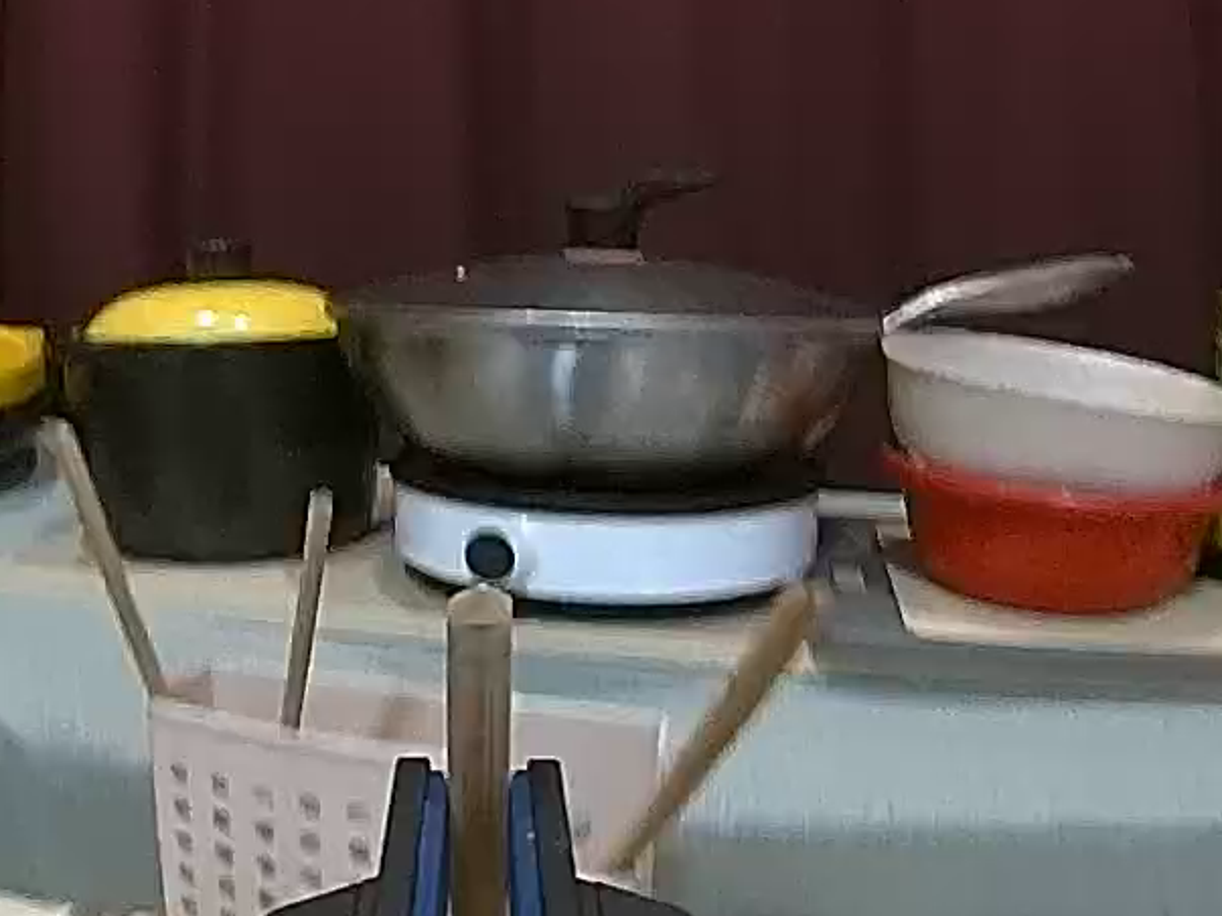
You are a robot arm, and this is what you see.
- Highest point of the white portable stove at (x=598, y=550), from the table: 17.9 centimeters
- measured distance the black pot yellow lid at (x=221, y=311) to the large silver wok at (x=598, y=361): 28.0 centimeters
